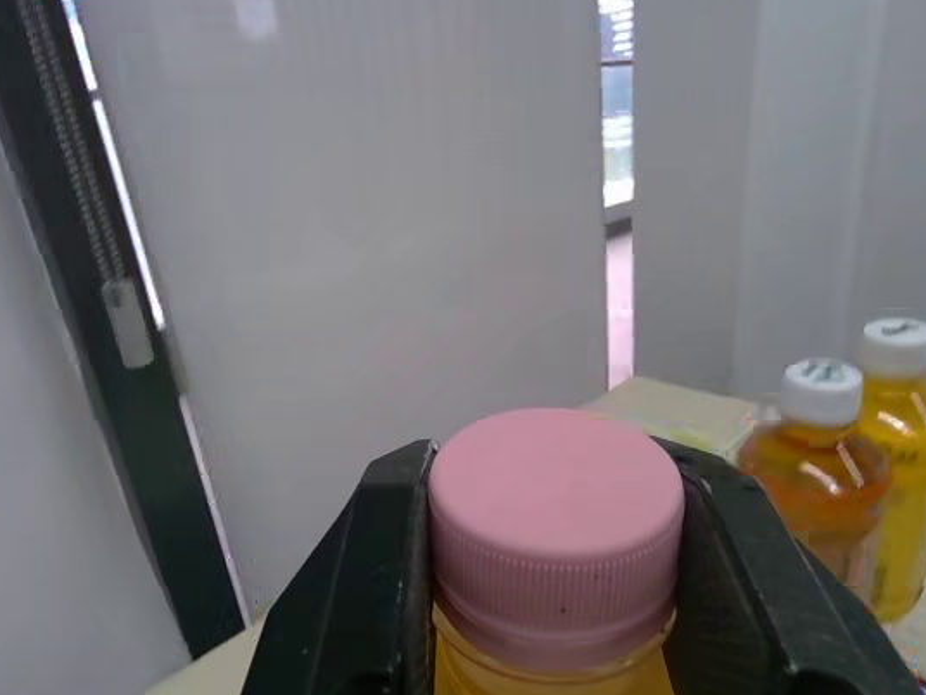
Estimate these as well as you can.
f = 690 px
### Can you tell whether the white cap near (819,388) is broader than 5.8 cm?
no

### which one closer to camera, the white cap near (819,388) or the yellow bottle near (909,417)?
white cap

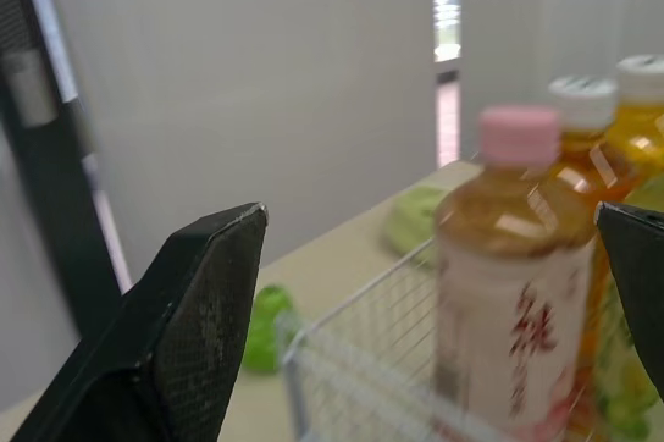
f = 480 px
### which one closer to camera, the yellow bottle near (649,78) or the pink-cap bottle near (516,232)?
pink-cap bottle

